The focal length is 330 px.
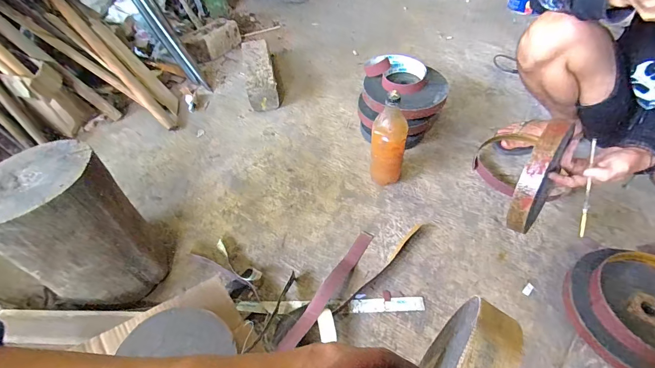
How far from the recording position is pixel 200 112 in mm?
1151

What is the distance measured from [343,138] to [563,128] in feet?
1.921

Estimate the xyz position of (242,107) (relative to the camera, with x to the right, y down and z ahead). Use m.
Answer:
(-0.303, -0.273, 1.169)

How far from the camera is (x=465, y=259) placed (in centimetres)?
74.4

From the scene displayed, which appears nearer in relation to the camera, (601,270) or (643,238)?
(601,270)

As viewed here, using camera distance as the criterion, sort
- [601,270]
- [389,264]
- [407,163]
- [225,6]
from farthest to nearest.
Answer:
[225,6], [407,163], [389,264], [601,270]

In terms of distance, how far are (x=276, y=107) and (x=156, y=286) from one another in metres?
0.660

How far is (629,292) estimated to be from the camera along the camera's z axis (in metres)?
0.571

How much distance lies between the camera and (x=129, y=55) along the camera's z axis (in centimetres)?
124.8

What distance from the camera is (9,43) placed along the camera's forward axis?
3.561ft

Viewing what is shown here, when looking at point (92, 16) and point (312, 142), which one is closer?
point (312, 142)

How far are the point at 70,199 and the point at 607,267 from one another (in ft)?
3.079

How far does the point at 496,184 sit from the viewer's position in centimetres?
88.5

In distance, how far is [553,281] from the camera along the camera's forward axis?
27.66 inches

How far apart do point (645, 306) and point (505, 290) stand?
21.4 cm

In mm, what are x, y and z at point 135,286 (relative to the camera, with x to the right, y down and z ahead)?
(-401, 215, 688)

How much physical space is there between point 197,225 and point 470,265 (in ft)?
2.187

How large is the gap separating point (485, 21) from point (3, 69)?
1806 millimetres

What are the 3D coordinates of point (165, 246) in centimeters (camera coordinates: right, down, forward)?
(-38.5, 14.9, 78.2)

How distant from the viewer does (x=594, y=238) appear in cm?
77.0

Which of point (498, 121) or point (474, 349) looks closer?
point (474, 349)

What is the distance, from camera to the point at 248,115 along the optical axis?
1137mm

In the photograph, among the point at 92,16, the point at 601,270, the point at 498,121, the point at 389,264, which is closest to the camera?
the point at 601,270
